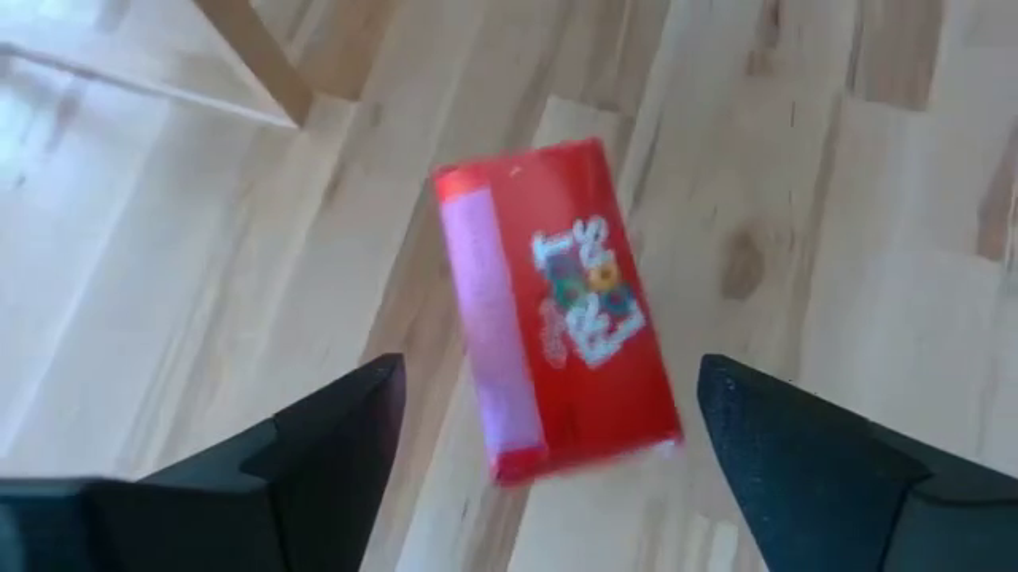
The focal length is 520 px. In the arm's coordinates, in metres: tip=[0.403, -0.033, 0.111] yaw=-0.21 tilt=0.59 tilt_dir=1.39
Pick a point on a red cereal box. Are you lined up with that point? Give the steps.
Red cereal box: pixel (570, 378)
Spot straight below the gripper: (560, 380)
Gap right in the image ~ 0.001 m
Gap up in the image ~ -0.001 m
Image right, in the arm's axes = (cos(yaw), sin(yaw)) = (cos(-0.21), sin(-0.21)) = (0.978, -0.208)
Image up, in the arm's axes = (-sin(yaw), cos(yaw)) = (0.208, 0.978)
Move = gap right * image right + gap up * image up = 0.001 * (0.978, -0.208) + (-0.001) * (0.208, 0.978) = (0.001, -0.001) m
New position = tip + move = (0.403, -0.033) + (0.001, -0.001) = (0.404, -0.034) m
Distance to move = sqrt(0.001**2 + (-0.001)**2) = 0.001 m
Lined up (within 0.02 m)? 0.001 < 0.02, so yes
